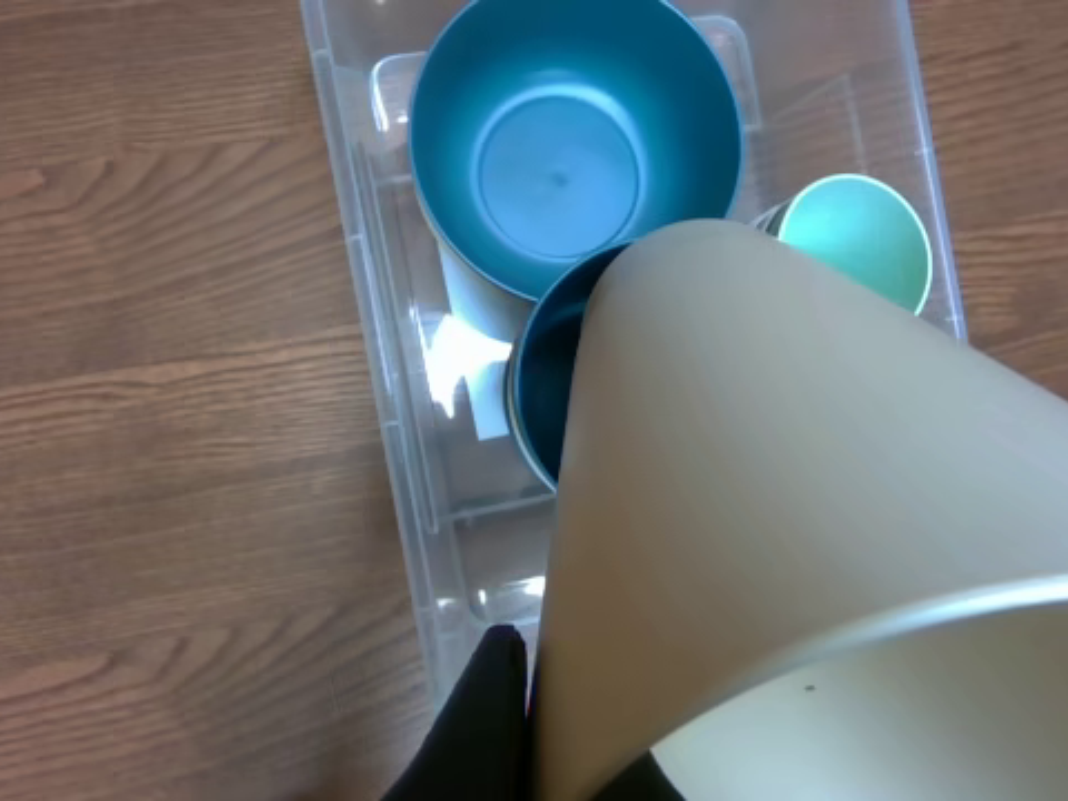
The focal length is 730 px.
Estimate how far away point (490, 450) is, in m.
0.445
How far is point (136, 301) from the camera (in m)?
0.423
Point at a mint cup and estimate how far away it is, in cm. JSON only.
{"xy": [848, 223], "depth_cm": 34.3}
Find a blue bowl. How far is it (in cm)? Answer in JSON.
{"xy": [577, 130], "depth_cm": 42.0}
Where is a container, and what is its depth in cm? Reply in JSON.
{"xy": [815, 54], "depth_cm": 39.3}
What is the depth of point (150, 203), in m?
0.425
